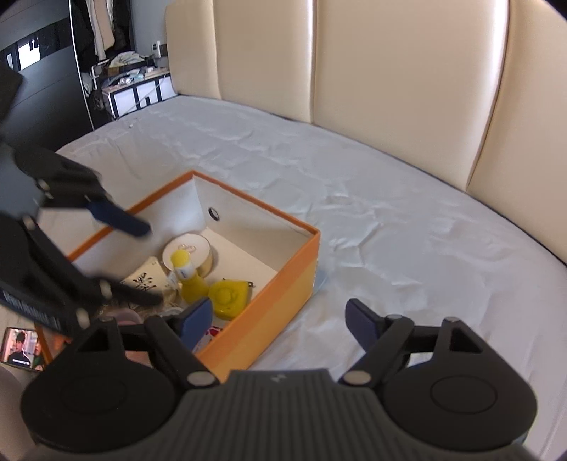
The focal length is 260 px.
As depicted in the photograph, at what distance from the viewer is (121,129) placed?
33.48 inches

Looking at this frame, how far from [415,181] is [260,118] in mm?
509

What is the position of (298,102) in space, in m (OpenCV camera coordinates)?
(0.047, -0.400, 0.703)

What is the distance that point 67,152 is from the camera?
0.777 metres

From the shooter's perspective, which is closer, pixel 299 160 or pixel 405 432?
pixel 405 432

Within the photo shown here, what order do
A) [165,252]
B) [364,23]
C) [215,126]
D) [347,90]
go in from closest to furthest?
[165,252], [364,23], [347,90], [215,126]

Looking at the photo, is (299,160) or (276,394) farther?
(299,160)

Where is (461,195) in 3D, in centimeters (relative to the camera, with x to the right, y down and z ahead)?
(39.8, -9.9, 48.7)

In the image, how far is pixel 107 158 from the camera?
0.672 metres

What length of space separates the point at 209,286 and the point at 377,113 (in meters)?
0.528

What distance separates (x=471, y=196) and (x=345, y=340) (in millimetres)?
464

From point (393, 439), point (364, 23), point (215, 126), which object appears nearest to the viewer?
point (393, 439)

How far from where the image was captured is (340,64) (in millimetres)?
535

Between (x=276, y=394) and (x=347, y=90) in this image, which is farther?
(x=347, y=90)

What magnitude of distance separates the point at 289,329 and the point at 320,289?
0.071m

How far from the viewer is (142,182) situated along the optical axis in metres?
0.558

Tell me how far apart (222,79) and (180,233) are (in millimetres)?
777

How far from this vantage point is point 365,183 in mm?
516

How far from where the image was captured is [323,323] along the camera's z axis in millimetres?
312

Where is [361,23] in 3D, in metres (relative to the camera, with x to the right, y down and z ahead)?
(0.178, -0.484, 0.429)

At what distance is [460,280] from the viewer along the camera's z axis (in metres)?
0.341

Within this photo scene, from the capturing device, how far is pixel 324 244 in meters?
0.403

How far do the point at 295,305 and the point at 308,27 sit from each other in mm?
664
